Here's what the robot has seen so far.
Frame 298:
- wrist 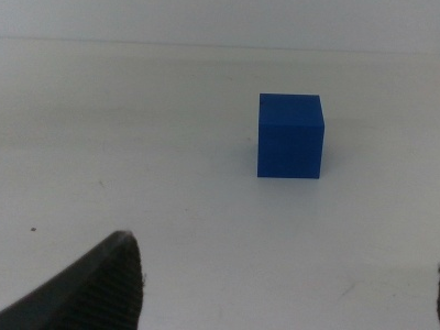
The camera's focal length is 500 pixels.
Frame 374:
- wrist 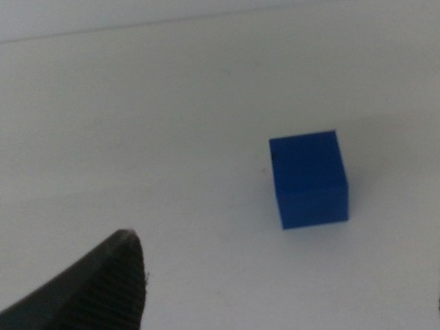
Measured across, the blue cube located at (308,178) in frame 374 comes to 2 inches.
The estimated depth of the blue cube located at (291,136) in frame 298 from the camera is 15 inches.
